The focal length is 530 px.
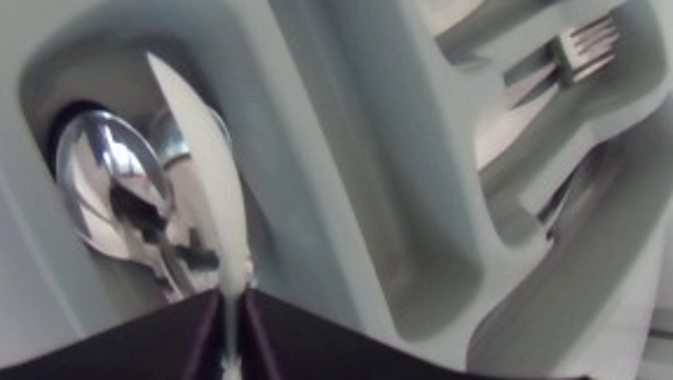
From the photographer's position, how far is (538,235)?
0.194 metres

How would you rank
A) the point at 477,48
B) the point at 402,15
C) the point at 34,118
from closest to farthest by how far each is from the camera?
the point at 34,118 → the point at 402,15 → the point at 477,48

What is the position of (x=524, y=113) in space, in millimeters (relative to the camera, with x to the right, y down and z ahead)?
(95, -37, 256)

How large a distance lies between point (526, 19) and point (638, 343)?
32.7 centimetres

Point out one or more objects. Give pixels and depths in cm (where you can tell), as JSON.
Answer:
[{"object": "pale knife", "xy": [223, 188]}, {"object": "fork", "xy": [578, 48], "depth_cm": 28.4}]

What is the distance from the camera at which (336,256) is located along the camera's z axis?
145 millimetres

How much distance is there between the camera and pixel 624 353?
15.12 inches

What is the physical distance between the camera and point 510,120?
249 mm

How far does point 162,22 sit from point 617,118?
0.251 meters

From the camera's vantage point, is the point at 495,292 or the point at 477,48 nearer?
the point at 495,292

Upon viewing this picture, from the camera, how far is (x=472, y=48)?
21.4 cm

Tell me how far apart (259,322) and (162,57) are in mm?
94

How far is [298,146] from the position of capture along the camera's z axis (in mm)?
136

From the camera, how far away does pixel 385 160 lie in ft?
0.591

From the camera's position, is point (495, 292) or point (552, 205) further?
point (552, 205)

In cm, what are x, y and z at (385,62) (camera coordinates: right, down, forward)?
(1.6, -3.9, 16.3)

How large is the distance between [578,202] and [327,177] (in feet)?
0.690

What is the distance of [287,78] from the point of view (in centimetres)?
13.2
